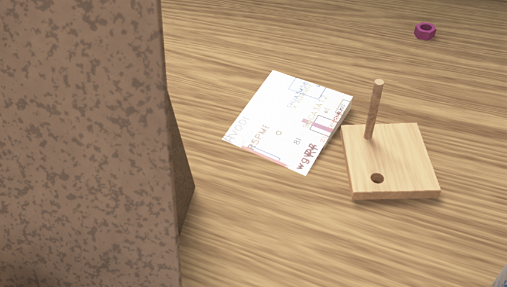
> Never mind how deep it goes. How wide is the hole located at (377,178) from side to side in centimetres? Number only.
1.0
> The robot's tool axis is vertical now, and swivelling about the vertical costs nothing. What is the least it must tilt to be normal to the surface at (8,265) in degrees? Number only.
65
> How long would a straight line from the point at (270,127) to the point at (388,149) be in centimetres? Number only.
10.3
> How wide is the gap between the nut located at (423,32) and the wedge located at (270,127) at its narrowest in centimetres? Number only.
14.0
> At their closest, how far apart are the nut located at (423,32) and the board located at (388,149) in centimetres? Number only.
14.4
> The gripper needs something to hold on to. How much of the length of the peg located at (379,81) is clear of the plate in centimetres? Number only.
5.9
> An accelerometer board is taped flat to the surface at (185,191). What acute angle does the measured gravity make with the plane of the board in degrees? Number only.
0
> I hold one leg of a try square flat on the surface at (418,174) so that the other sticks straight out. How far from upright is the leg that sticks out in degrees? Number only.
0
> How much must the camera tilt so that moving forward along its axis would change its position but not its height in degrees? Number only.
47
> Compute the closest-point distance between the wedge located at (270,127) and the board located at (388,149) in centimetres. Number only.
0.4
